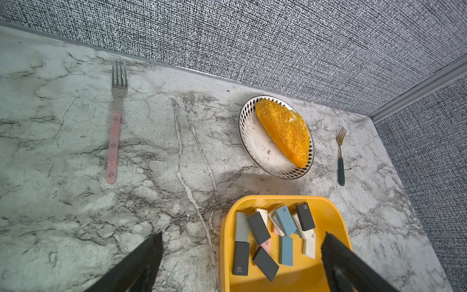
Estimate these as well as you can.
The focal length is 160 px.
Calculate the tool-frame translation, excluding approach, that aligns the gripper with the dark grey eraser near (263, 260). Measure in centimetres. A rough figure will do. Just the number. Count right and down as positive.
4, 18
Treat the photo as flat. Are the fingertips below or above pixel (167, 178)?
below
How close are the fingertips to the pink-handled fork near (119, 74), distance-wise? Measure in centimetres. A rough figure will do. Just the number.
36
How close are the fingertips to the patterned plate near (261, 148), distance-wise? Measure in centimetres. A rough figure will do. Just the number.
28
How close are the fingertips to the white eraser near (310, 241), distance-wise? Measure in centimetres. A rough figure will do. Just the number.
30
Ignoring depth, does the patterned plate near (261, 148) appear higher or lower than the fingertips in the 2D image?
higher
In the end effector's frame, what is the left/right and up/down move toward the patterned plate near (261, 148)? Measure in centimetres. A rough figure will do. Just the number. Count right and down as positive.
5, 8
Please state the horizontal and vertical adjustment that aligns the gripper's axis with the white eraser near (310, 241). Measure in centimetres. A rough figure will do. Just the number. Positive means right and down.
14, 21
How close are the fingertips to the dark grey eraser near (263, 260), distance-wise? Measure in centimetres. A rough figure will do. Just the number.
21
